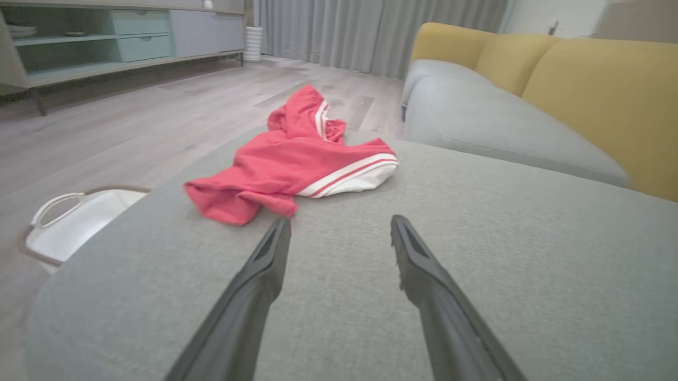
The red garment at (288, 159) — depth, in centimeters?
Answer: 29.9
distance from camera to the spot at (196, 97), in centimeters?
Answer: 174.8
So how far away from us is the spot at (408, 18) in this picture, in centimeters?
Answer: 319.9
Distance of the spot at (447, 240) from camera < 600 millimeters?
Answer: Yes.
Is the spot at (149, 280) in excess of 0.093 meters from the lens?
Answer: Yes.
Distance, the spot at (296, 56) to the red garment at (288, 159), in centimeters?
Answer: 404.4
